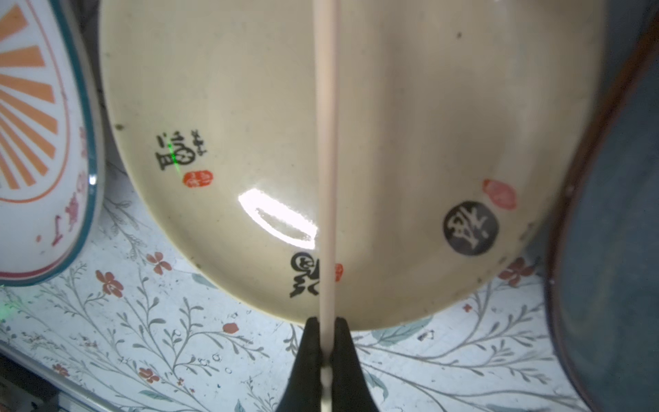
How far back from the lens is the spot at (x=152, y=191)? 96 millimeters.
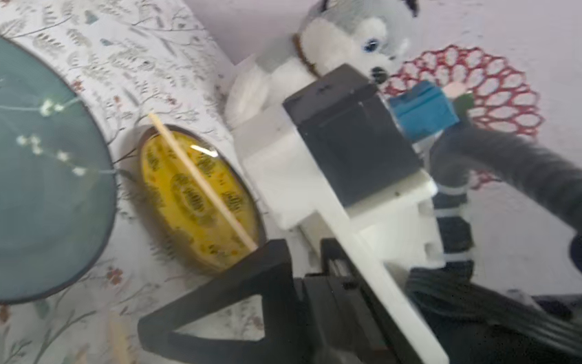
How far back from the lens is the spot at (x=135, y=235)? 349 millimeters.
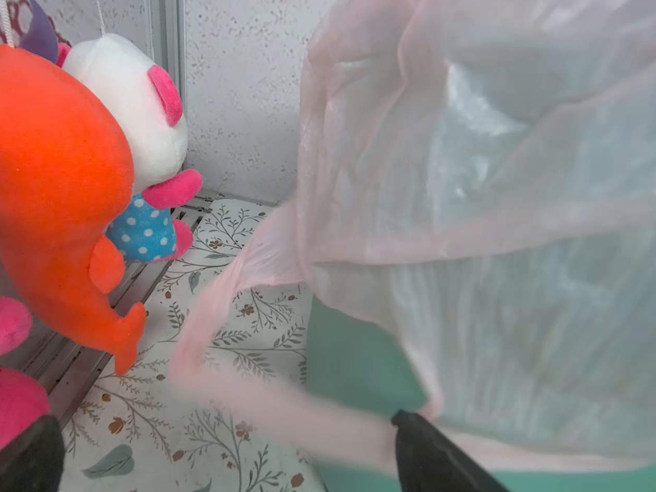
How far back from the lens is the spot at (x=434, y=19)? 84 millimeters.
